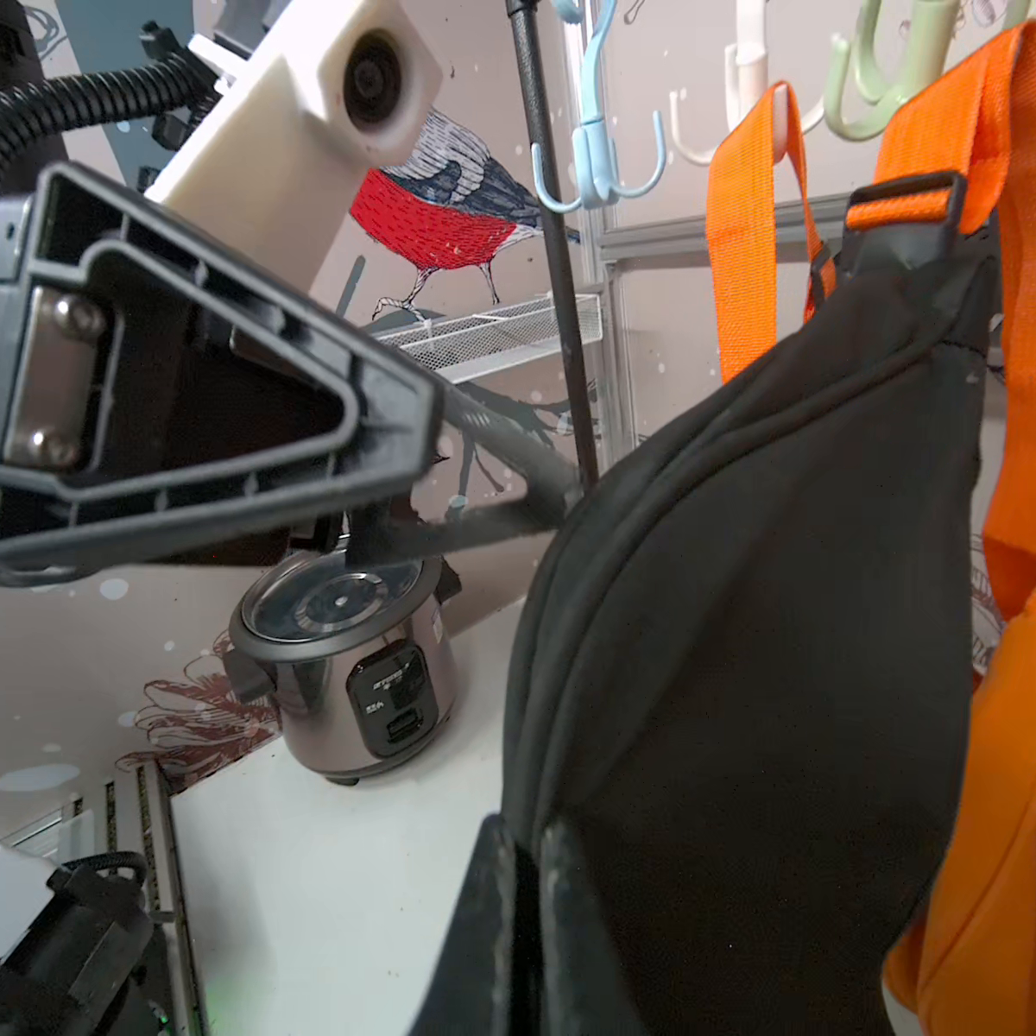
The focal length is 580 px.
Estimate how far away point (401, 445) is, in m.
0.093
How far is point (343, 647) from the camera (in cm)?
49.8
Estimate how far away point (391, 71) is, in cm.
15.3
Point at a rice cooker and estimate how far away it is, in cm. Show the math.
Pixel: (337, 631)
Edges: (233, 681), (451, 653)
Apparent size = sqrt((451 - 233)^2 + (681 - 653)^2) = 220 px
Physical size ≈ 19.9 cm
Distance from the camera = focal length * physical size / apparent size = 580 * 19.9 / 220 = 52.5 cm
